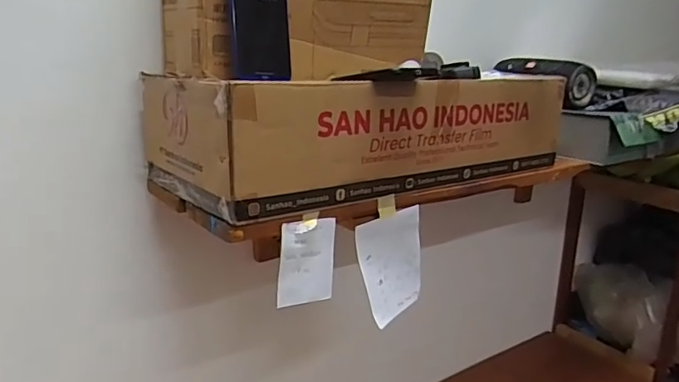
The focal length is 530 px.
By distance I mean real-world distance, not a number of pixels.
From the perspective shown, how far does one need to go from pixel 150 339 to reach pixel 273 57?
693 mm

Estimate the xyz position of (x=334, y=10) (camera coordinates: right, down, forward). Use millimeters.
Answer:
(-7, -247, 724)

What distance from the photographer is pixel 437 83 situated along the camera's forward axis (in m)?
0.722

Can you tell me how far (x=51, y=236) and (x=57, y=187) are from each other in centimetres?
9.5

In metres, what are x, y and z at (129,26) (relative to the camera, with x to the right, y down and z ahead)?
(-0.375, -0.295, 0.947)

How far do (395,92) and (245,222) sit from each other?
9.96 inches

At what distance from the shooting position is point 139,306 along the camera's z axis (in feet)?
3.504

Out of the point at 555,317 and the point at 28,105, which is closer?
the point at 28,105

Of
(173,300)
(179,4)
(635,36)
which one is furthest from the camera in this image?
(635,36)

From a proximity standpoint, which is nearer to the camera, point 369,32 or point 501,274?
point 369,32

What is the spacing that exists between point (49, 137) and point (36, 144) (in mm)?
30

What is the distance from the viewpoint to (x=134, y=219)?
3.446 ft

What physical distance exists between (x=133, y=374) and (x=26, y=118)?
52.8 centimetres

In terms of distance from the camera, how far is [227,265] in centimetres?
112.0

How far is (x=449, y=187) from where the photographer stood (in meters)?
0.788

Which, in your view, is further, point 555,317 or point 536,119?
point 555,317

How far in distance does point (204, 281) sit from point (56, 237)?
0.967ft

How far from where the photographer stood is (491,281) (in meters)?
1.708

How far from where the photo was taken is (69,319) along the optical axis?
1008 millimetres

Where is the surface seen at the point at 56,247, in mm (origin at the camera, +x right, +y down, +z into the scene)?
(-539, 107, 1007)

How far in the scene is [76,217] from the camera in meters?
1.025

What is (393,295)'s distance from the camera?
74.6 centimetres

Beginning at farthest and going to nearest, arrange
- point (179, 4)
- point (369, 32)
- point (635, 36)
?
point (635, 36), point (369, 32), point (179, 4)
